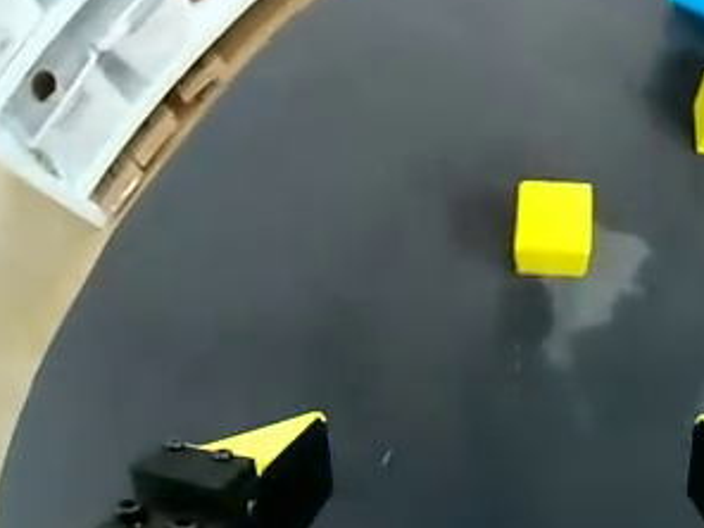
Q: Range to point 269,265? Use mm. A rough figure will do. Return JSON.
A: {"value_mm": 261}
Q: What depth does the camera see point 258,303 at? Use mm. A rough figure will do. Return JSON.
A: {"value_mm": 256}
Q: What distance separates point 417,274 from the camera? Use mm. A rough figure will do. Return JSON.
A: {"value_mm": 229}
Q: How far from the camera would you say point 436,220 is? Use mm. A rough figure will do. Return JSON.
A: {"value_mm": 235}
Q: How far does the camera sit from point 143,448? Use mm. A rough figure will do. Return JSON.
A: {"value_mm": 257}
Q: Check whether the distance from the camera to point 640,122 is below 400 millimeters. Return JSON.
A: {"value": true}
